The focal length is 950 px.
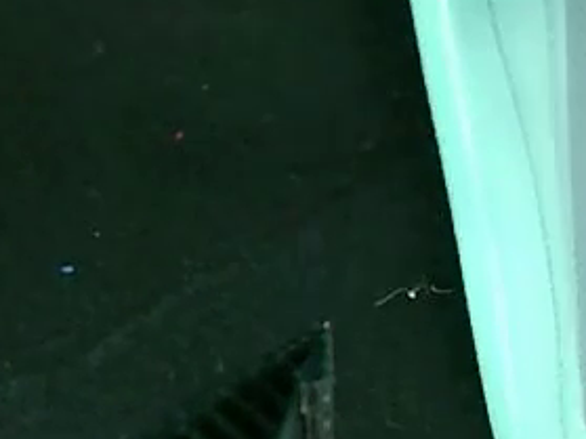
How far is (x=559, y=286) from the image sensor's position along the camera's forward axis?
175mm

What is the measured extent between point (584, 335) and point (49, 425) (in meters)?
0.110

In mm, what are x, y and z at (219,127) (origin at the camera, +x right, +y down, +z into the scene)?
(-13, -16, 171)

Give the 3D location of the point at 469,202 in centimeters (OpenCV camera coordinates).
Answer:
(3.1, -0.3, 16.8)

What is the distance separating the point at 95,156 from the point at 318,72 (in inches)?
1.73

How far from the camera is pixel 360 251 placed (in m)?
0.177

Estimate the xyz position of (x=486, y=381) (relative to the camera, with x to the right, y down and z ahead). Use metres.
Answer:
(0.038, 0.032, 0.185)

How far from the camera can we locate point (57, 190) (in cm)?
18.1

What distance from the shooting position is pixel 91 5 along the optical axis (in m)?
0.164

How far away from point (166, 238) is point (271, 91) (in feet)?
0.119

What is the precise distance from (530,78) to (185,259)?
0.238 feet

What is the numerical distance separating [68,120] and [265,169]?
0.116ft

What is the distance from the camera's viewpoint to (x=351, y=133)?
0.167 meters

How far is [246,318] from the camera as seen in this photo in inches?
7.33

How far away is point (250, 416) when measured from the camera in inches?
4.62

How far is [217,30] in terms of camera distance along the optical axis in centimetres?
16.3

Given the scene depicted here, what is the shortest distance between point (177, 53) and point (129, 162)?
0.076ft

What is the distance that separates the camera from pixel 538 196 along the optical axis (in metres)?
0.169
